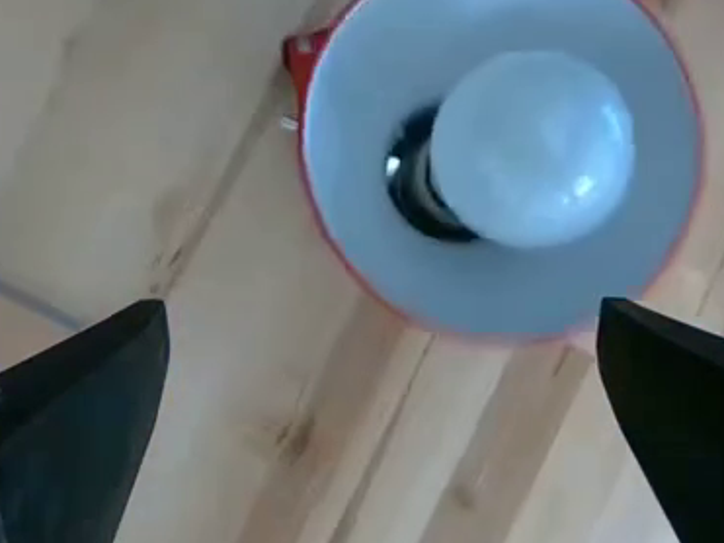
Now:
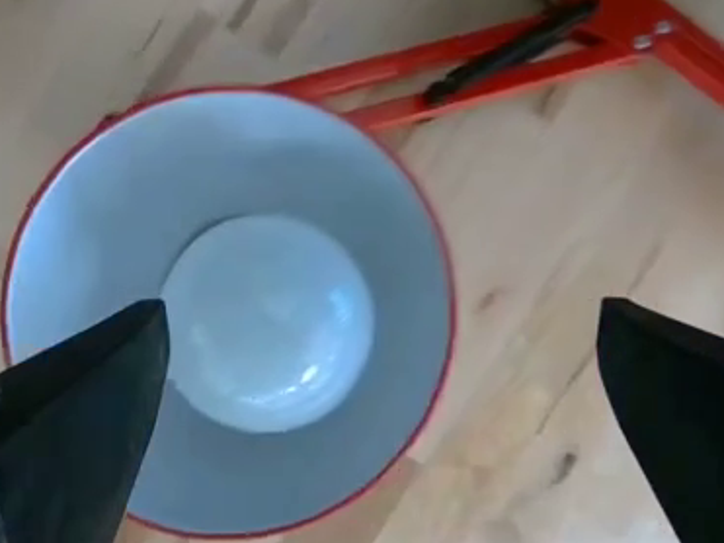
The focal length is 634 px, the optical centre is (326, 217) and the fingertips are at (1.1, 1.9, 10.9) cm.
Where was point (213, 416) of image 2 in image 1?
[486, 234]
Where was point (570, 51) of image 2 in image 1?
out of view
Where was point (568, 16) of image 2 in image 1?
out of view
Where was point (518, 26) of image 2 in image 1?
out of view
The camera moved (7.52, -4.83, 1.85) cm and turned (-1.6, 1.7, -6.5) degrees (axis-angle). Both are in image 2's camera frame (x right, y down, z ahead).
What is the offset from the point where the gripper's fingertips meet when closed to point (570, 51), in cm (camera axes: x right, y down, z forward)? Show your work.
Match in image 1: out of view, so can't triangulate
Depth by eye ≈ 29.4 cm
Right of the camera = (x − centre x) × depth / focal length = (570 − 326) × 29.4 / 634 = 11.3 cm
Down from the camera = (y − centre y) × depth / focal length = (51 − 217) × 29.4 / 634 = -7.7 cm
From the fingertips = (right, down, depth) − fingertips = (11.3, -7.7, 29.4) − (1.1, 1.9, 10.9) = (10.2, -9.6, 18.5) cm
Between the fingers? no
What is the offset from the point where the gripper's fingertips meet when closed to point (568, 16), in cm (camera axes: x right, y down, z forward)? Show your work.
Match in image 1: out of view, so can't triangulate
Depth by eye ≈ 28.8 cm
Right of the camera = (x − centre x) × depth / focal length = (568 − 326) × 28.8 / 634 = 11.0 cm
Down from the camera = (y − centre y) × depth / focal length = (16 − 217) × 28.8 / 634 = -9.1 cm
From the fingertips = (right, down, depth) − fingertips = (11.0, -9.1, 28.8) − (1.1, 1.9, 10.9) = (9.9, -11.0, 17.9) cm
Between the fingers? no
